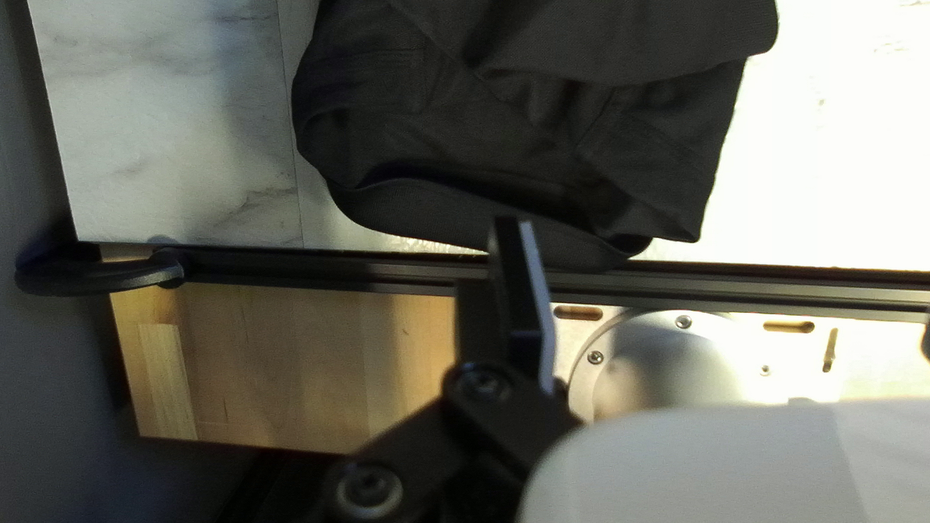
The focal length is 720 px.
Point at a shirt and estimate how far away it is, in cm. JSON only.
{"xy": [533, 33], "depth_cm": 33.5}
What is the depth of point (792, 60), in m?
0.361
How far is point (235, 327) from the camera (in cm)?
49.3
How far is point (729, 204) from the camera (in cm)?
39.3
